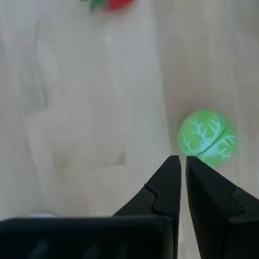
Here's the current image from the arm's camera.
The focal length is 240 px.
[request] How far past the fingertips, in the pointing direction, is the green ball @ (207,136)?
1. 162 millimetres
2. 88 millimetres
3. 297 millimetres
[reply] 2
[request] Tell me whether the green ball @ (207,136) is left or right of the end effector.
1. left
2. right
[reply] 2
